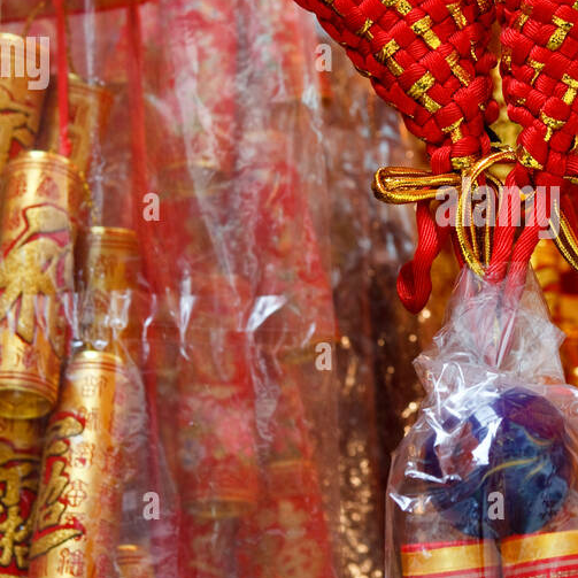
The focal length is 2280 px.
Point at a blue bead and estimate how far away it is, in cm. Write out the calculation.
Position in the image: (495, 463)
Opposite edges: (424, 491), (565, 438)
Size in pixels = sqrt((565 - 424)^2 + (491 - 438)^2) = 151 px
True size: about 4.4 cm
Depth = focal length * true size / size in pixels = 2280 * 4.4 / 151 = 66.4 cm
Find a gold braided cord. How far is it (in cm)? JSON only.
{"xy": [564, 233], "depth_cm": 68.6}
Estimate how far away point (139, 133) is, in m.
0.840
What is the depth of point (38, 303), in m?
0.773
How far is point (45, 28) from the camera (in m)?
0.838
